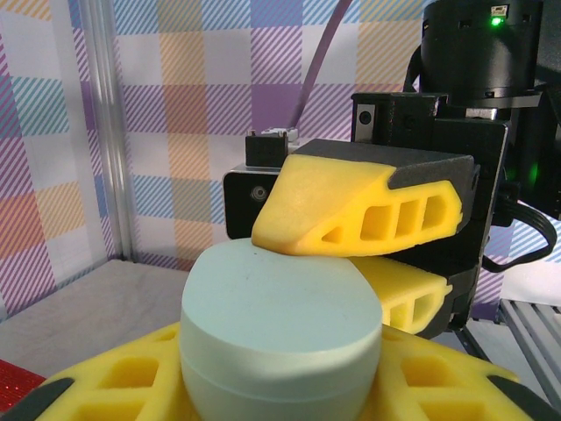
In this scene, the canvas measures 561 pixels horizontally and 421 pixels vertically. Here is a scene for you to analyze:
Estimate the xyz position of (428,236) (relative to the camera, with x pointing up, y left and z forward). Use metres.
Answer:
(-0.008, -0.046, 0.104)

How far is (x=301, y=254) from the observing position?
8.5 cm

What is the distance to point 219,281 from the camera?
7.3cm

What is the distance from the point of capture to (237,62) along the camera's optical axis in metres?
0.590

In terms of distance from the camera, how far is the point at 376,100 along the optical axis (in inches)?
5.82

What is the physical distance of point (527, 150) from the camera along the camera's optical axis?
191 mm

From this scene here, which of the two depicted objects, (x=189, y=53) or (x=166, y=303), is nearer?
(x=166, y=303)

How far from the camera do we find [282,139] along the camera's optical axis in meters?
0.179

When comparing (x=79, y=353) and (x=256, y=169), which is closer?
(x=256, y=169)

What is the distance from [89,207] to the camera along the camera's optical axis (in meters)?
0.672

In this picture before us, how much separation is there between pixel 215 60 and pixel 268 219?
585mm

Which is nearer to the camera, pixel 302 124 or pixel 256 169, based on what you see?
pixel 256 169

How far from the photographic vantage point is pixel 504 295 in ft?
1.854

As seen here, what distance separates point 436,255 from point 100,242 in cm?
71.5

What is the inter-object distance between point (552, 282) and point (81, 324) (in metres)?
0.722

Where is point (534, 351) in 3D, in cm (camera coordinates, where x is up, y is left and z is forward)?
(-18.3, -34.0, 44.8)

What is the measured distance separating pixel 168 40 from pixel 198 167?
0.232 m
